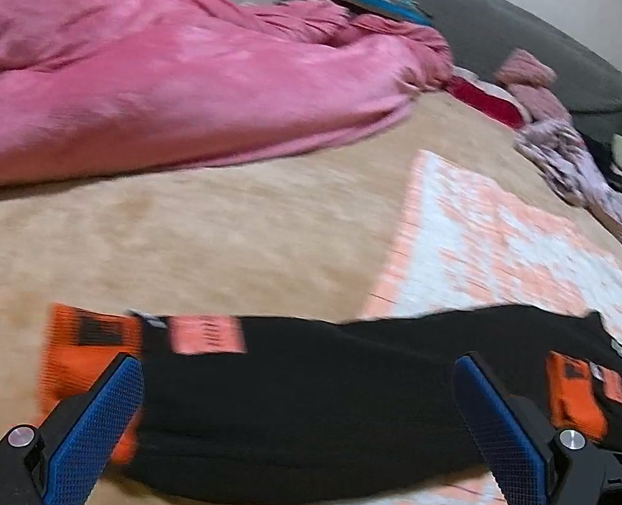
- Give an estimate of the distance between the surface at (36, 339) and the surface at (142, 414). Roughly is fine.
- 9 cm
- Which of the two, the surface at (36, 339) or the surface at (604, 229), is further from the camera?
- the surface at (604, 229)
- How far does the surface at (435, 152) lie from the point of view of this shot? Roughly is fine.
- 74 cm
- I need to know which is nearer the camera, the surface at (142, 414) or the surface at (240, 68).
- the surface at (142, 414)
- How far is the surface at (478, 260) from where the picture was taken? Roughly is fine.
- 42 cm
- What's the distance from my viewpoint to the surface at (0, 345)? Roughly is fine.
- 18 cm
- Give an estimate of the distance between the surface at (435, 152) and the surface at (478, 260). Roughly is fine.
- 38 cm
